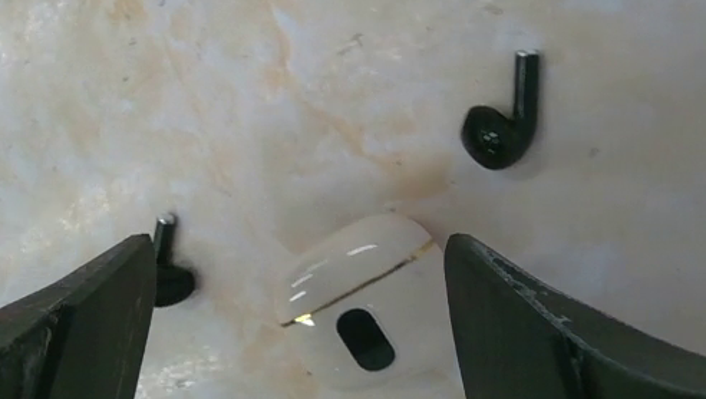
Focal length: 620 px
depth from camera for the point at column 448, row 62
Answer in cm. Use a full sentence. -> The camera is separated from the point at column 448, row 62 by 17.0 centimeters.
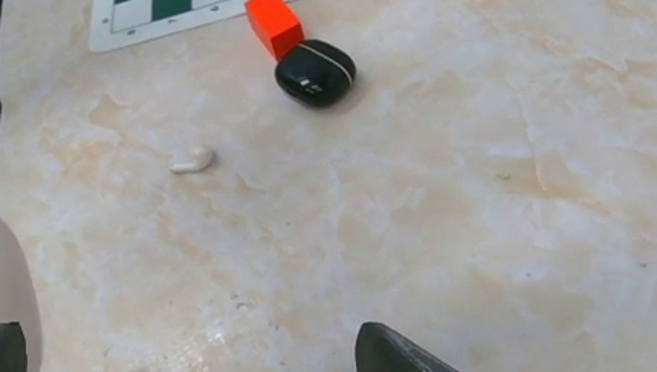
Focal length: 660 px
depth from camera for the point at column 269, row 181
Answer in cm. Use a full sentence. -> The camera is separated from the point at column 269, row 181 by 44.3 centimeters.
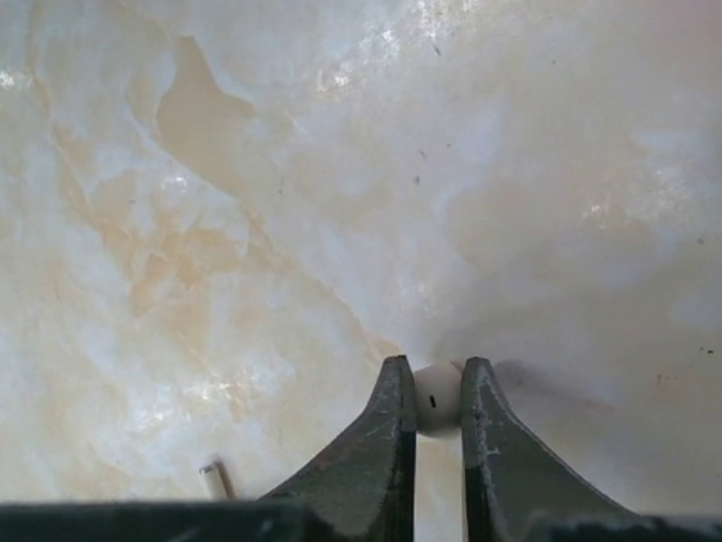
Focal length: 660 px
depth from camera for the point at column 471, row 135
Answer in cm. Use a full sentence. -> The camera is separated from the point at column 471, row 135 by 14.4 centimeters.
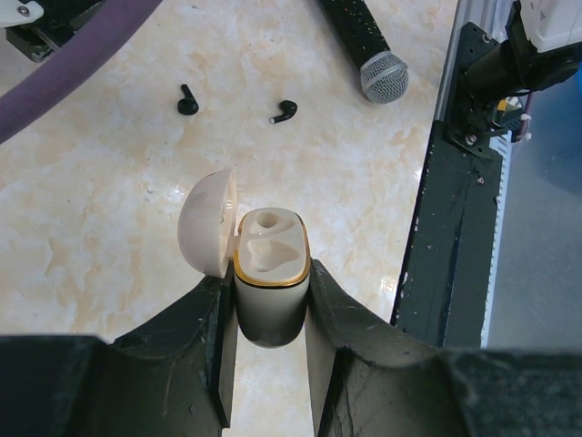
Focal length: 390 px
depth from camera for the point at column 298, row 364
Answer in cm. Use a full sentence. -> The camera is separated from the point at column 298, row 364 by 35.0 centimeters.
